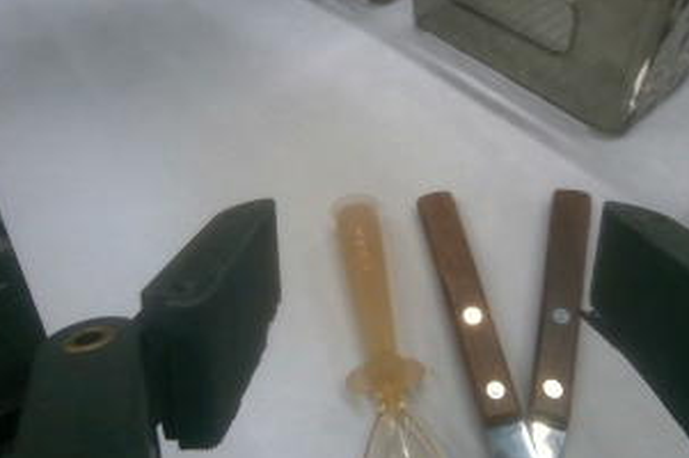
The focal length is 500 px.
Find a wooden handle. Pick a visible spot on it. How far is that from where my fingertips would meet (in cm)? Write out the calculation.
Where the fingertips would meet: at (430, 226), depth ≈ 11.2 cm
Wooden handle: at (486, 369), depth ≈ 16.9 cm
Ahead = object depth − fingertip depth = 16.9 − 11.2 = 5.7 cm
Right of the fingertips ≈ 2.4 cm
Down from the fingertips ≈ 5.2 cm
Distance = √(ahead² + right² + down²) = √(5.7² + 2.4² + 5.2²) = 8.1 cm
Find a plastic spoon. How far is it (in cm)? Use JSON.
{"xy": [404, 449], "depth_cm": 16.6}
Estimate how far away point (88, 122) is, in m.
0.285
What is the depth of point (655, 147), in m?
0.238
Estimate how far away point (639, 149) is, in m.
0.238
